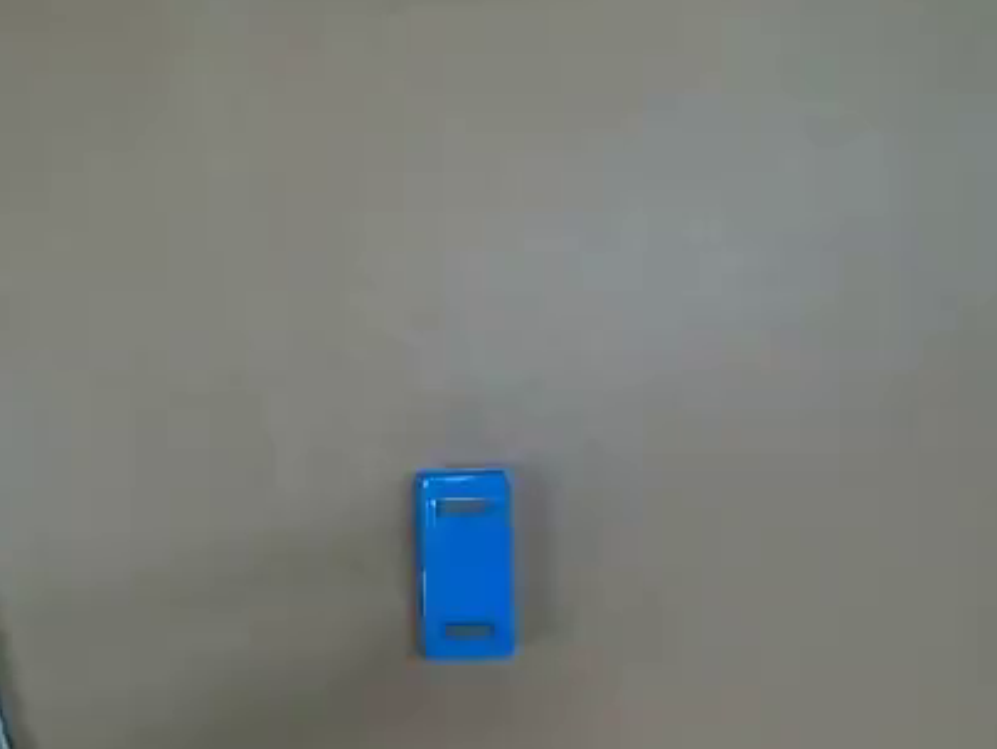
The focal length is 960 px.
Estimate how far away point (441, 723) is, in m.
0.587
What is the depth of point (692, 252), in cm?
55.4
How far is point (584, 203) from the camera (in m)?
0.552
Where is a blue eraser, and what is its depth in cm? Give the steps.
Pixel: (461, 501)
Edges: (462, 468), (468, 658)
Apparent size = √((468 - 462)² + (658 - 468)²) = 190 px
True size ≈ 10.9 cm
Depth = focal length · true size / apparent size = 960 · 10.9 / 190 = 55.1 cm
